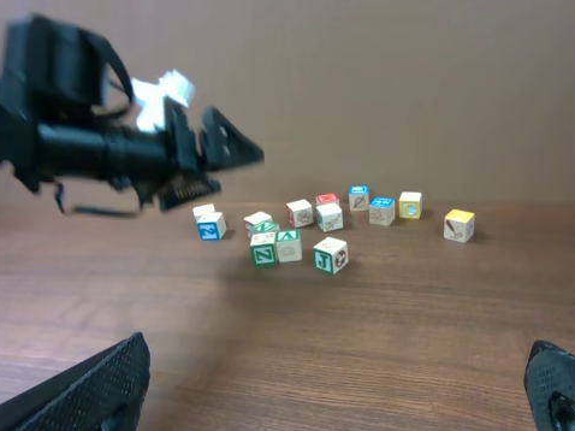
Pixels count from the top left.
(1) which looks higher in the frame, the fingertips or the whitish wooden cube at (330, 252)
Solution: the whitish wooden cube at (330, 252)
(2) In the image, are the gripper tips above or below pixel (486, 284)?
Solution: below
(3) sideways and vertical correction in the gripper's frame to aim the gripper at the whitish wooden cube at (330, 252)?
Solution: 1.1 centimeters to the left, 15.6 centimeters down
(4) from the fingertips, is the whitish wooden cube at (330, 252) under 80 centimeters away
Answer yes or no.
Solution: yes
